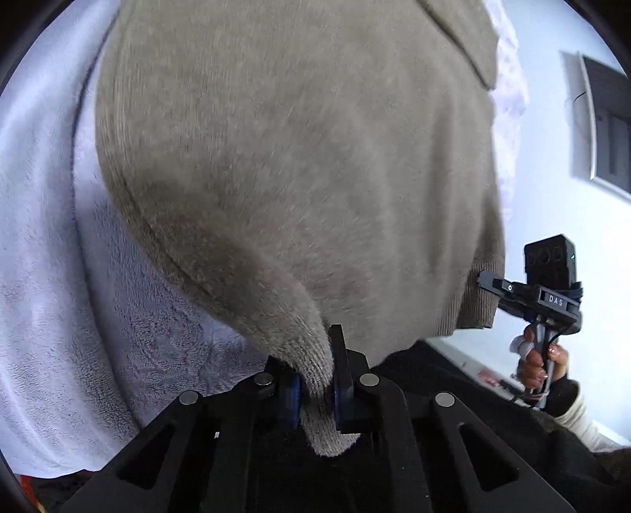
Please tell me the depth of the sweater located at (299,166) as seen from the camera. Report lengths in cm. A rough figure will do. Tell me briefly. Answer NOT_FOUND if you can't see it.
=> 11 cm.
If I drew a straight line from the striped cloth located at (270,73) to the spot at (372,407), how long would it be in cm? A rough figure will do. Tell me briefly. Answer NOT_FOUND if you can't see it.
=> NOT_FOUND
How far is the spot at (272,349) from where the picture was taken in cm? A rough figure will do. Tell me briefly.
=> It's about 8 cm away.
